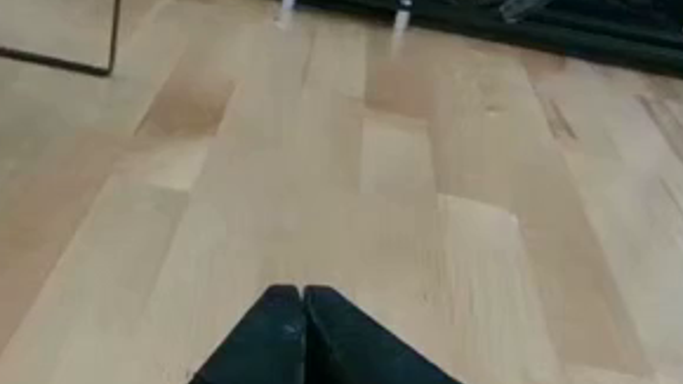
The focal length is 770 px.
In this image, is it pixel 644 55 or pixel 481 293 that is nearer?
pixel 481 293

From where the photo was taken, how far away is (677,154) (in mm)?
638

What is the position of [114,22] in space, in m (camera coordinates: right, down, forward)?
(-0.190, -0.142, 0.616)

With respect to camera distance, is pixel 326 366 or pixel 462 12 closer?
pixel 326 366

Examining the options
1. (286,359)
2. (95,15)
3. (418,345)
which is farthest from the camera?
(95,15)

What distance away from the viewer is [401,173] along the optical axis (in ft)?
1.686

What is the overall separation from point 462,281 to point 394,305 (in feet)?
0.165

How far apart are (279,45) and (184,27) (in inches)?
3.33

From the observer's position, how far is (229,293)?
1.235 feet

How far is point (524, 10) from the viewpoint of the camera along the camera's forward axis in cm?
75.5

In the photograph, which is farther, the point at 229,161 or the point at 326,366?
the point at 229,161

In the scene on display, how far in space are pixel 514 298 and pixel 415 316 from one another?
2.55 inches

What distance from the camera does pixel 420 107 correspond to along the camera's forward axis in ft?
2.004

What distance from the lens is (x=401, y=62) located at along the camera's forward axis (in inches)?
27.10

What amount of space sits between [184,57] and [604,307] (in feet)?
1.162

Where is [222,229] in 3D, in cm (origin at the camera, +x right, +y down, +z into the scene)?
(-6.7, 2.1, 41.9)

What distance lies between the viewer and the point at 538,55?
0.777m

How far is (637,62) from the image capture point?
2.564 ft

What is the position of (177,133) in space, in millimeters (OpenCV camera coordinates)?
(-109, -39, 496)

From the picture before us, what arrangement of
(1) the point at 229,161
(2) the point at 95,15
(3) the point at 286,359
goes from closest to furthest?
(3) the point at 286,359 → (1) the point at 229,161 → (2) the point at 95,15

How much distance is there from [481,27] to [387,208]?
1.161 ft

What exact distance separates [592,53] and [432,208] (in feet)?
1.230

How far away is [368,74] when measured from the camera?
64.6cm
